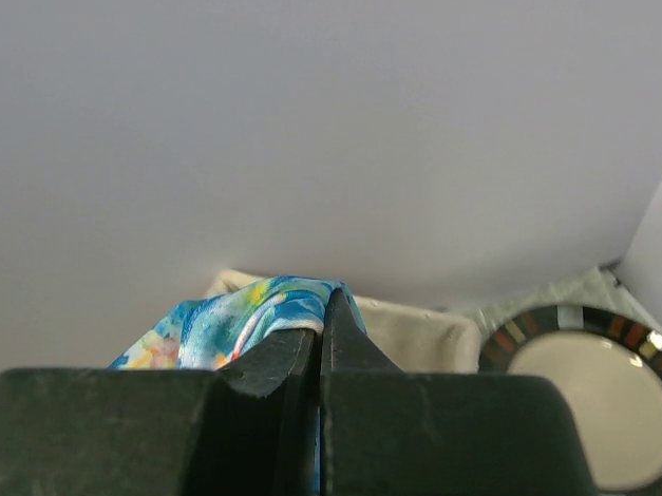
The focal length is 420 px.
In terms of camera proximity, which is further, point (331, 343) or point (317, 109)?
point (317, 109)

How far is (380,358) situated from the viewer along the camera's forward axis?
0.279ft

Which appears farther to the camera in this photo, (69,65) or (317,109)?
(317,109)

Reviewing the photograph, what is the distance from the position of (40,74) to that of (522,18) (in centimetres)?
31.5

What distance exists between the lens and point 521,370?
1.499ft

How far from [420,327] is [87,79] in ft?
0.978

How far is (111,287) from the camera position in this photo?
0.389 meters

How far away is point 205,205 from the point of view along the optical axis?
347 mm

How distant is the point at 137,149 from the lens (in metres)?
0.298

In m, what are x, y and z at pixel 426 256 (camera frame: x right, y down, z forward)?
(0.106, 0.010, 0.461)

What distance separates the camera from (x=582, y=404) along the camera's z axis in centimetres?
42.4

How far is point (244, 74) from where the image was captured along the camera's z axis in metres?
0.277

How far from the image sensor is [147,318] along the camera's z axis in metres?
0.433

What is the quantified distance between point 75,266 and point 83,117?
14.6 cm

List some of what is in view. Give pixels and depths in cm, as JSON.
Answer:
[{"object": "striped-rim plate", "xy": [585, 387], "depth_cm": 43.3}]

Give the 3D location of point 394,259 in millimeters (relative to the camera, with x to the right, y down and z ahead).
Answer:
(69, 12, 452)

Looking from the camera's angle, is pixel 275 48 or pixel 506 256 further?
pixel 506 256

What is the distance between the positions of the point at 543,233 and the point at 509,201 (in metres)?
0.083
